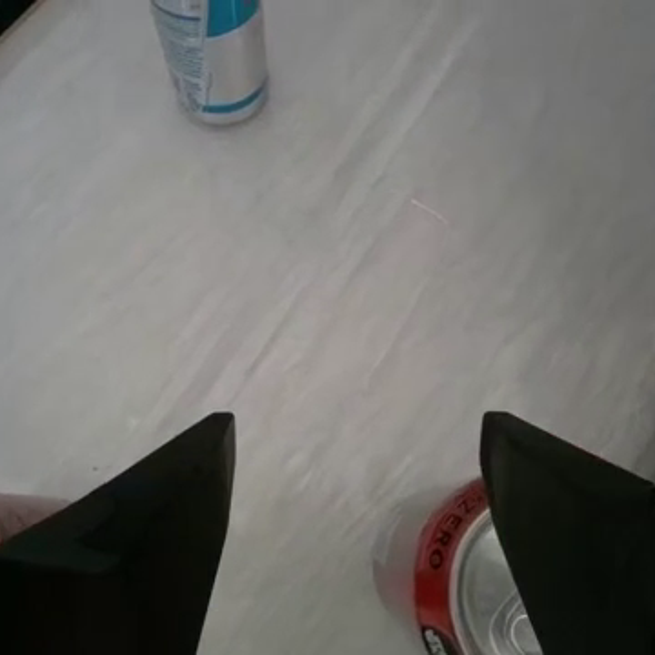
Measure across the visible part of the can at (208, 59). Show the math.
True size ≈ 4.8 cm
Endpoints: (168, 64), (264, 54)
Size in pixels = sqrt((264 - 168)^2 + (64 - 54)^2) = 97 px
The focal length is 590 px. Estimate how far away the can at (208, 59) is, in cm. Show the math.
Distance from the camera = focal length * true size / size in pixels = 590 * 4.8 / 97 = 29.2 cm
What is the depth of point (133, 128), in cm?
32.9
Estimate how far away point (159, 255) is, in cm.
30.5
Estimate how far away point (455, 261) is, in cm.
30.3
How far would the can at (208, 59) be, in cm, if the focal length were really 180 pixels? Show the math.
Distance from the camera = focal length * true size / size in pixels = 180 * 4.8 / 97 = 8.9 cm
